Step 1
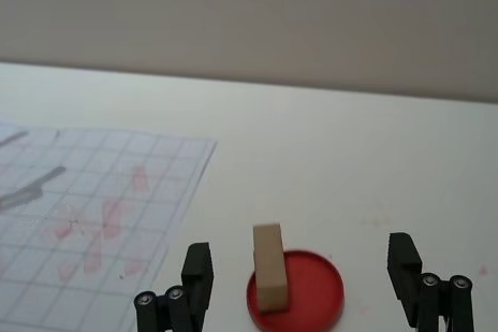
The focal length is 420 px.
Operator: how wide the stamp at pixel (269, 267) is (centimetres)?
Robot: around 1.8 centimetres
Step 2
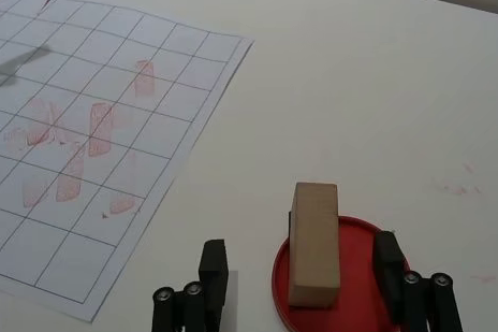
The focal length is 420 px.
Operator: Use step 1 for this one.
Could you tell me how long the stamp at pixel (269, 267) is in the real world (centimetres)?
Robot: around 5.4 centimetres
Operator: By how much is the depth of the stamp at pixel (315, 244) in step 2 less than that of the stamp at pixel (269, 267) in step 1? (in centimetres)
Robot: 8.8 centimetres
